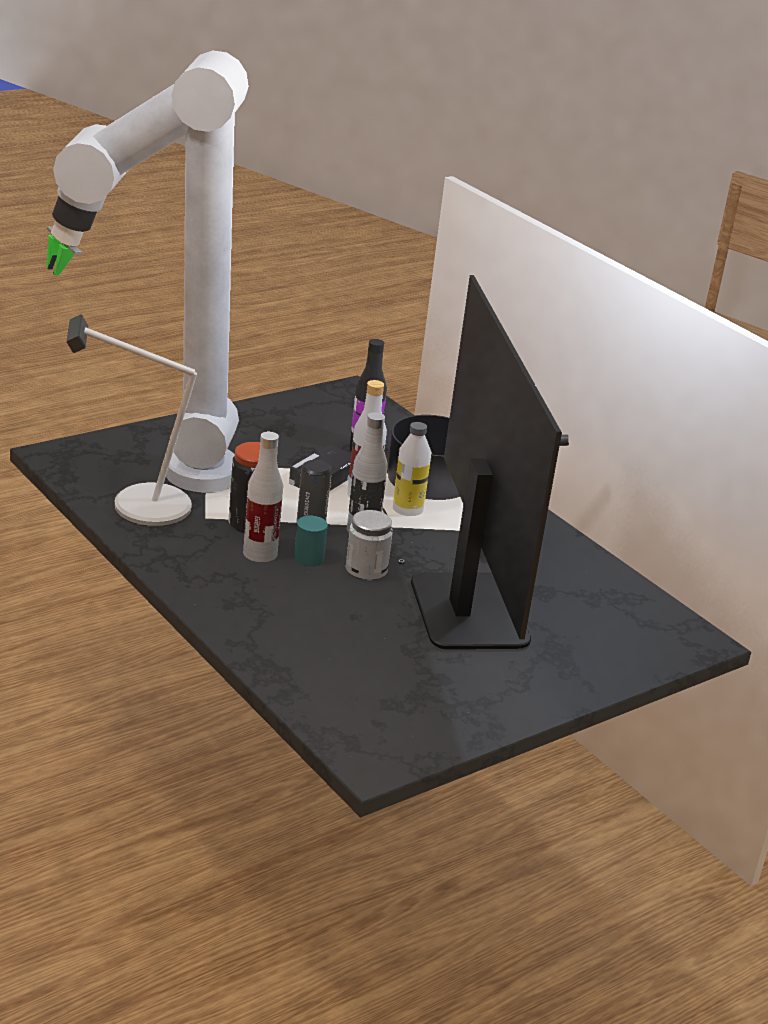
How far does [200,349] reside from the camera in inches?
113.70

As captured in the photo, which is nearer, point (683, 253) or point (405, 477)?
point (405, 477)

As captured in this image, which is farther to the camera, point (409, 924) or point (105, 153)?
point (409, 924)

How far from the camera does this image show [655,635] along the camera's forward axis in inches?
108.32

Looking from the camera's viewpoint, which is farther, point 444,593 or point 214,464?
point 214,464

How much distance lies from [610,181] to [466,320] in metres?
2.92

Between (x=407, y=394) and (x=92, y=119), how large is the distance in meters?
2.68

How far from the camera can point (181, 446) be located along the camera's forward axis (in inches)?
116.88

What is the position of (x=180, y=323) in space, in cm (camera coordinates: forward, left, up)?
(512.1, 63.9, 59.2)

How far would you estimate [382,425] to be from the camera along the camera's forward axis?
9.300 ft

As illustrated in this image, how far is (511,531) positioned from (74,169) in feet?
3.19

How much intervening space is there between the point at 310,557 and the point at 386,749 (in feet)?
1.66

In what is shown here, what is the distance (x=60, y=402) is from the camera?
456.9 cm

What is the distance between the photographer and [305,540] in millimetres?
2799

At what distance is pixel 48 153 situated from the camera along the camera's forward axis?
20.953 ft

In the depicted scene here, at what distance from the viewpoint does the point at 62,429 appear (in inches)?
174.51

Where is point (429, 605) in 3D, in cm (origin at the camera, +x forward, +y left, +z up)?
(273.9, -7.6, -15.7)

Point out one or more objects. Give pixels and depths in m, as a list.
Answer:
- cylinder (310, 541): 2.798 m
- bottle (412, 472): 2.965 m
